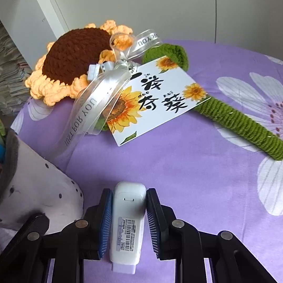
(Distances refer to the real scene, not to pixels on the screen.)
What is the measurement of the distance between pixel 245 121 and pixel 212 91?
0.073m

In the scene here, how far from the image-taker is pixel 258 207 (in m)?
0.117

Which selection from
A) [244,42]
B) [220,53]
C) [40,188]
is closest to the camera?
[40,188]

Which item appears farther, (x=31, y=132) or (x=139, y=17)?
(x=139, y=17)

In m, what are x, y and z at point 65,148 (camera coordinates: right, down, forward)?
(-0.091, 0.007, 0.179)

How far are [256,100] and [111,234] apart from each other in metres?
0.238

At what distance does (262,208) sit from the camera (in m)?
0.116

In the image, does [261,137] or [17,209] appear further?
[261,137]

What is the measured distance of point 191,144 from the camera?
16.4 cm

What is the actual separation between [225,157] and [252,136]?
0.126ft

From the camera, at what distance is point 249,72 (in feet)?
0.709

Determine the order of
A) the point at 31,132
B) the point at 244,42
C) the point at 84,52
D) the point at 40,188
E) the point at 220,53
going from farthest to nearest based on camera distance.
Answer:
the point at 244,42
the point at 220,53
the point at 31,132
the point at 84,52
the point at 40,188

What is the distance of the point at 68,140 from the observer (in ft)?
0.572

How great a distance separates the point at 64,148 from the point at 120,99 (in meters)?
0.088

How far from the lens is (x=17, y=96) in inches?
35.80

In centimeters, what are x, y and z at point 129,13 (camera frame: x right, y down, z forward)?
(-2.8, -41.4, 40.6)

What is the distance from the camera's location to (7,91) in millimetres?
871

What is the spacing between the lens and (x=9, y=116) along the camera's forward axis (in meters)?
1.142

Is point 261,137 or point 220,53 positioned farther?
point 220,53

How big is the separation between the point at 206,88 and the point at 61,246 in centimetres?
22.8

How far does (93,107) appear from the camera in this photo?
152 mm

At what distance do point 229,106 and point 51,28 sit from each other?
59.6cm

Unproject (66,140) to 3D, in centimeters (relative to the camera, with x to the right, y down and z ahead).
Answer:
(-8.8, -0.1, 17.6)
